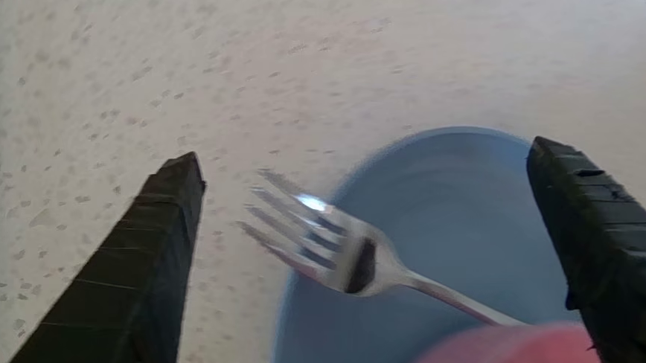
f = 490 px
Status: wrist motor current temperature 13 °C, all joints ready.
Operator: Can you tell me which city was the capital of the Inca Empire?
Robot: Cusco was the capital of the Inca Empire.
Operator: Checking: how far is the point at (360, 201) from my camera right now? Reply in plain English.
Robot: About 8.1 in.
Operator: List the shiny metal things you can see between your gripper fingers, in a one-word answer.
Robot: Fork
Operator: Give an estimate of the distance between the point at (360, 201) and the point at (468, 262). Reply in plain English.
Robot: The distance is about 2.5 in.
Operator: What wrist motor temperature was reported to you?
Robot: 13 °C
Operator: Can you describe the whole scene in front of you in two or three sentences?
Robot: A metal fork rests on a light-blue plate, with its tines sticking out past the rim over a pale, speckled surface. Part of a smooth pink object shows at the bottom right. My two black gripper fingers reach in from the left and right sides.
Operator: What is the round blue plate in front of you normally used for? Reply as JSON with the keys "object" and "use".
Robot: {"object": "plate", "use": "holding or serving food"}
